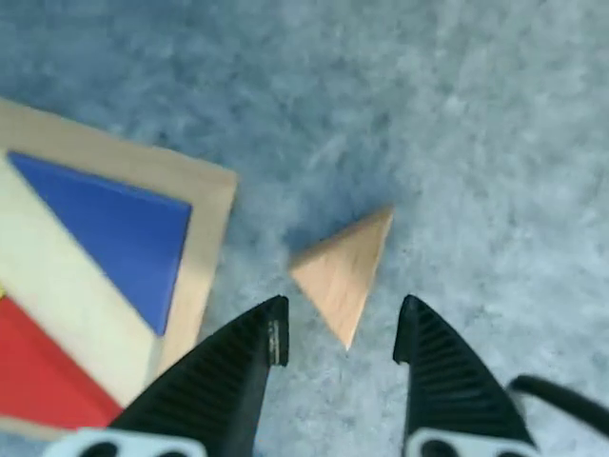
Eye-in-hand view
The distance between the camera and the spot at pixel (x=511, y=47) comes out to 10.3cm.
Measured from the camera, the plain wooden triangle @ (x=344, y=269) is 12.1cm away.
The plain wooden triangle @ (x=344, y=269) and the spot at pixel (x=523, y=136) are 5.9cm apart.
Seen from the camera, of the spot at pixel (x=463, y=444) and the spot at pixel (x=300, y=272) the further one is the spot at pixel (x=300, y=272).
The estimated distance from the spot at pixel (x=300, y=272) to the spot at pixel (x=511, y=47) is 7.8cm.
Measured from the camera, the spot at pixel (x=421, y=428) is 7.8cm away.
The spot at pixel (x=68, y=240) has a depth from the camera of 12.8cm.
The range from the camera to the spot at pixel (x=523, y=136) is 11.2cm.
